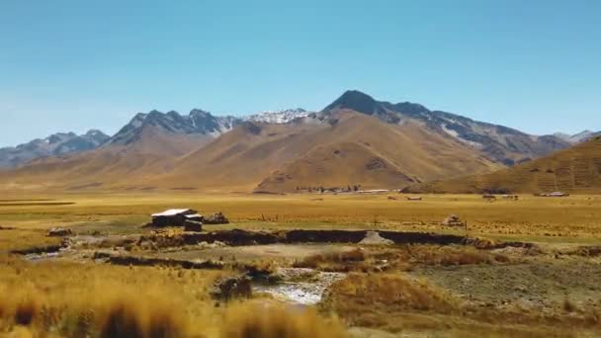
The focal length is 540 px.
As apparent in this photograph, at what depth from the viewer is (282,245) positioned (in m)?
47.8

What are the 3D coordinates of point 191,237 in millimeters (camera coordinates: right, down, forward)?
(-10143, 6379, 49750)

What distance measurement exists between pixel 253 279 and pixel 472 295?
40.8ft

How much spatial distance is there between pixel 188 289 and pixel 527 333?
14393 mm

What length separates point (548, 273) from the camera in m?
30.5

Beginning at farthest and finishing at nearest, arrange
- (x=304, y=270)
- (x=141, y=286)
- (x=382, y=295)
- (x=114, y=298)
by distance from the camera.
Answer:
(x=304, y=270) > (x=382, y=295) > (x=141, y=286) > (x=114, y=298)

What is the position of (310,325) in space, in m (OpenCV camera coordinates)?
(0.24, 3.67, 12.55)

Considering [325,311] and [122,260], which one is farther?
[122,260]

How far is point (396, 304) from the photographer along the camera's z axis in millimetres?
22406

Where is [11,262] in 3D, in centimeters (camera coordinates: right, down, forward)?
(-1860, 601, 3447)

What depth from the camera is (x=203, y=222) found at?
63844mm

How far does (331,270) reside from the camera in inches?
1329

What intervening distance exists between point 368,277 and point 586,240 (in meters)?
25.0

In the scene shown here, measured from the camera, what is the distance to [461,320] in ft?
62.8

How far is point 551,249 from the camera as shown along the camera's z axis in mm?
39000

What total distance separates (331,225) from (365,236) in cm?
957

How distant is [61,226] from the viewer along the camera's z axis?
63250 mm

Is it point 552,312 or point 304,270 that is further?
point 304,270

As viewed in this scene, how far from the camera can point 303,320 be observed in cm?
1257

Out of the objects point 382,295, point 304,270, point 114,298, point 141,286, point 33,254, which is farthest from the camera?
point 33,254

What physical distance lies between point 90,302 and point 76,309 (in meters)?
0.40

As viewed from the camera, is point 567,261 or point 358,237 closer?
point 567,261

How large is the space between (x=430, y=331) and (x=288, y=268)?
57.7ft
